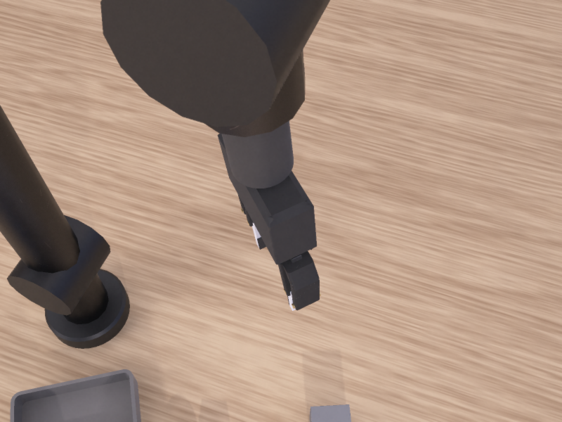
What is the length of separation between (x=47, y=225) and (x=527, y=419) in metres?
0.676

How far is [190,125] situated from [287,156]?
76.1 cm

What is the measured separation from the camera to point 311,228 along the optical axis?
43.1 centimetres

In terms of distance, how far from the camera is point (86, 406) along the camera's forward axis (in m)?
0.842

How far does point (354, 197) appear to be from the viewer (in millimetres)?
1039

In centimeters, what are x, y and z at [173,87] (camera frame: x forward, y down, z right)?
(30.6, -6.2, -5.4)

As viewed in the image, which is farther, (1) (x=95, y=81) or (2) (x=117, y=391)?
(1) (x=95, y=81)

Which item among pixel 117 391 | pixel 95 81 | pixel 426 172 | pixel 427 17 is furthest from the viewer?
pixel 427 17

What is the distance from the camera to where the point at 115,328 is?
2.911ft

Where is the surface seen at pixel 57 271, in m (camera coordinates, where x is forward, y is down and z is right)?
(0.750, 0.074, -0.276)

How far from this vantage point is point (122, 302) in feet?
2.938

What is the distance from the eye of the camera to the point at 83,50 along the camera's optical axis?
124.7cm

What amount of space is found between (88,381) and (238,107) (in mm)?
658

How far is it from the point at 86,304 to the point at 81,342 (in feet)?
0.228

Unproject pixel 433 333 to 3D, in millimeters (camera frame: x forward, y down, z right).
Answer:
(902, 182, 226)

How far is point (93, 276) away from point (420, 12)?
90.7cm

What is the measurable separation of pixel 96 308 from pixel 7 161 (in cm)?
33.0

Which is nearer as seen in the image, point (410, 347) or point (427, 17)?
point (410, 347)

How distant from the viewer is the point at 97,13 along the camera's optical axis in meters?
1.314

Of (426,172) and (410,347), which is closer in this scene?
(410,347)

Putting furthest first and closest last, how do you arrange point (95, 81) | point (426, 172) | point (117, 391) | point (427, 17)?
point (427, 17), point (95, 81), point (426, 172), point (117, 391)

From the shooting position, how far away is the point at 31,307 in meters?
0.929

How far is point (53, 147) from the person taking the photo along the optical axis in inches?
43.53
